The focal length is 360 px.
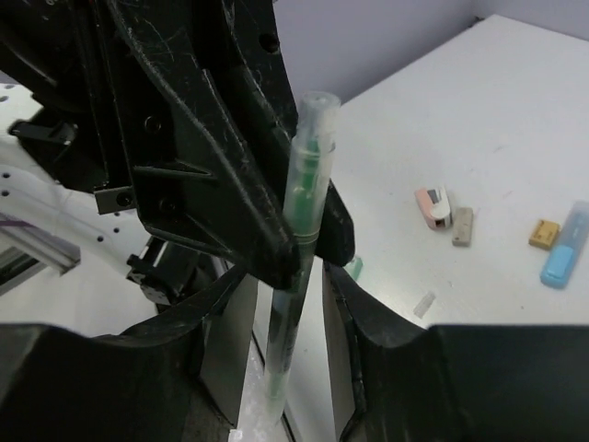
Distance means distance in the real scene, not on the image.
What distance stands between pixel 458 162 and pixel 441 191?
0.08 meters

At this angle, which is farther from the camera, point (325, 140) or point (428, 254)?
point (428, 254)

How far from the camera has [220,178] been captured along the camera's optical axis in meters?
0.10

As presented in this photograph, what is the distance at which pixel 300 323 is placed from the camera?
471mm

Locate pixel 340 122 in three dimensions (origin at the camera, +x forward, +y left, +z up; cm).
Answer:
(69.9, -7.2, 18.6)

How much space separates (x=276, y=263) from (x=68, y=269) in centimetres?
78.9

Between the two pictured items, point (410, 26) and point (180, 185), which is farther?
point (410, 26)

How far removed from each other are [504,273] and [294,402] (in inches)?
11.23

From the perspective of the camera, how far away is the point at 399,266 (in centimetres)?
46.9

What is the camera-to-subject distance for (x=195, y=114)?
0.10 meters

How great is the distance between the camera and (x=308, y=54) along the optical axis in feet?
2.29

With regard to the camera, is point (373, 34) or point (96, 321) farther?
point (373, 34)

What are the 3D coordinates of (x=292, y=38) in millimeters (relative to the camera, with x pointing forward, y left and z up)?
(666, 19, 334)

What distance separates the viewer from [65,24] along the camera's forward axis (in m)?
0.16

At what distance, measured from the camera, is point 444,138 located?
57.7cm

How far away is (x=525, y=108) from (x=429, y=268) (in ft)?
1.04

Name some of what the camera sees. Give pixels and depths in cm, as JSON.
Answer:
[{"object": "tan eraser", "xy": [463, 226], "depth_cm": 46.0}, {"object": "blue marker", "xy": [563, 258], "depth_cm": 39.0}, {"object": "pink eraser", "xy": [433, 204], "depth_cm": 48.0}, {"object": "orange eraser", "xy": [545, 233], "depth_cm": 41.7}]

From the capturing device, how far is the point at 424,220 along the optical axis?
1.635 feet
